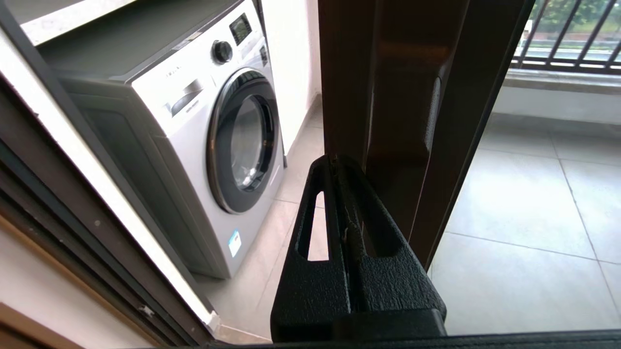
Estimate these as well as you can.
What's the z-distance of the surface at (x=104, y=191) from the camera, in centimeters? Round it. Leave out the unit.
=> 60
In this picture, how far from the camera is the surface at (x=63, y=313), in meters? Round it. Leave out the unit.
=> 0.58
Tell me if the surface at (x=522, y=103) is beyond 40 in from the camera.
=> Yep.
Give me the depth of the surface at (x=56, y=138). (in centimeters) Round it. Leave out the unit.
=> 51
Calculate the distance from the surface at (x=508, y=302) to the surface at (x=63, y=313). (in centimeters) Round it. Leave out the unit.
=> 117
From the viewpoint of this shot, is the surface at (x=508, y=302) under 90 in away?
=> Yep.
